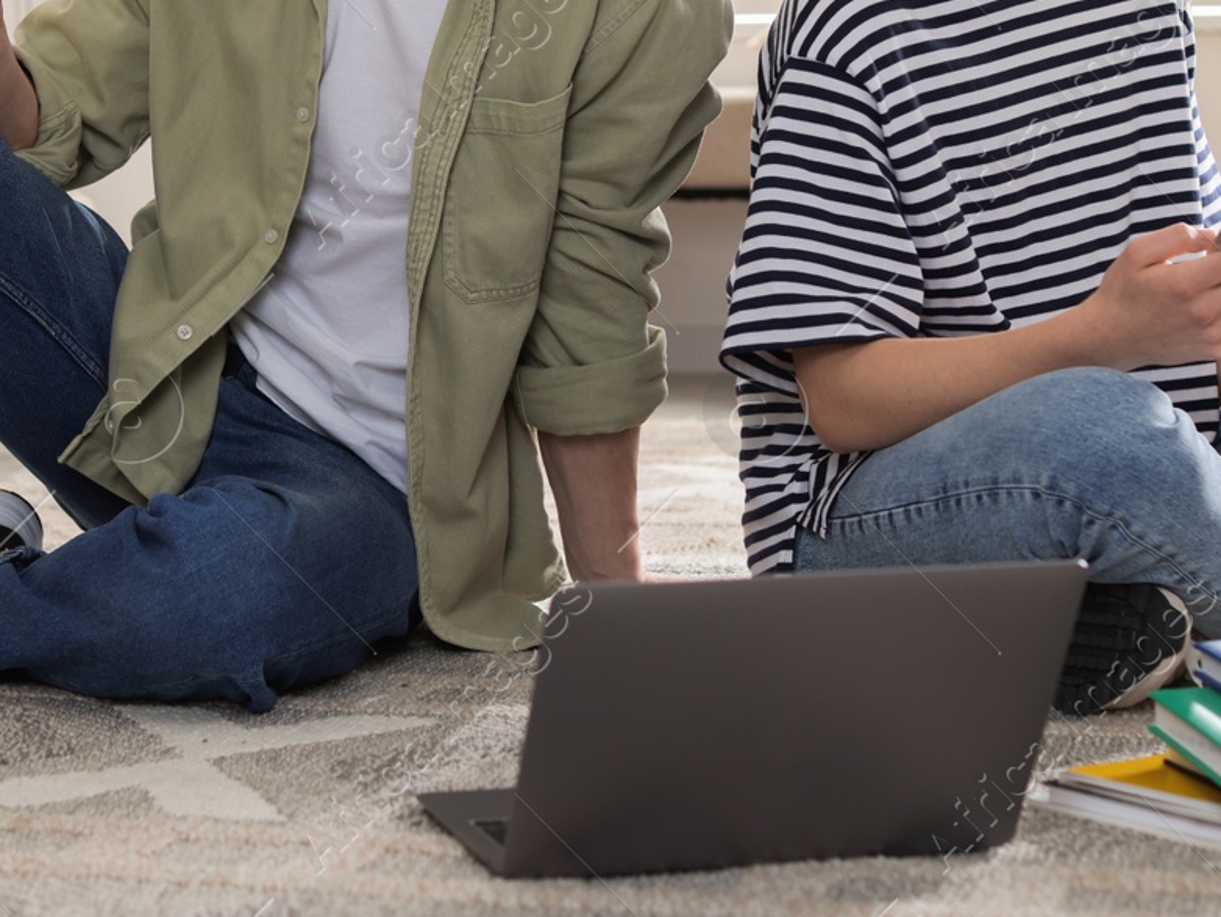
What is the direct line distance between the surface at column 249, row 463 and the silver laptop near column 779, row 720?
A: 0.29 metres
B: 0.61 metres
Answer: B
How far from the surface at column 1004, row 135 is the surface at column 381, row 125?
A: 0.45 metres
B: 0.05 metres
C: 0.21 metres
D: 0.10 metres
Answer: A
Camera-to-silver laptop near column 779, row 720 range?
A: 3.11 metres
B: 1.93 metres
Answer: B
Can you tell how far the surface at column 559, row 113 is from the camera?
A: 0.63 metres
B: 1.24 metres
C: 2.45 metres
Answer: C
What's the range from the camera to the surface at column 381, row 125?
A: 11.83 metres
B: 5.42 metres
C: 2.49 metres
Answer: C
